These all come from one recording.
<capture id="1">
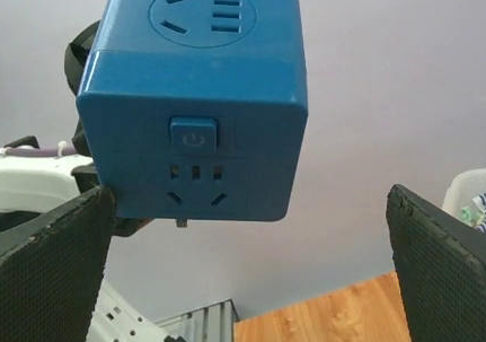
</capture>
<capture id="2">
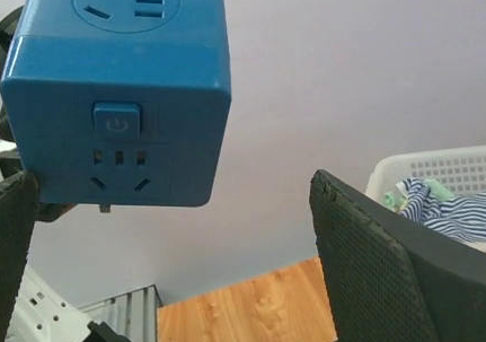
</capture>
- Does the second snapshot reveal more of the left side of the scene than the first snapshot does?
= no
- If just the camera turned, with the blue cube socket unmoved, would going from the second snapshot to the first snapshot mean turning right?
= no
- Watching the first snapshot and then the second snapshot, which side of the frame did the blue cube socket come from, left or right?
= right
